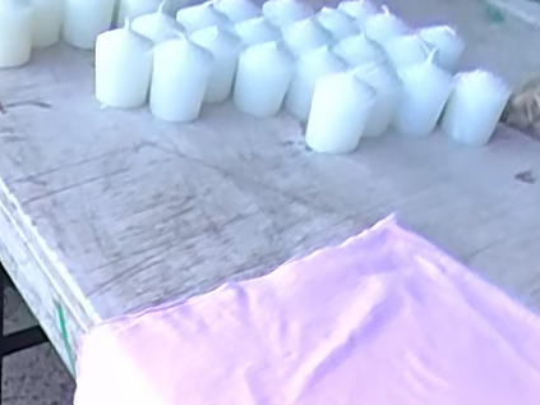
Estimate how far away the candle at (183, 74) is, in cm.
50.2
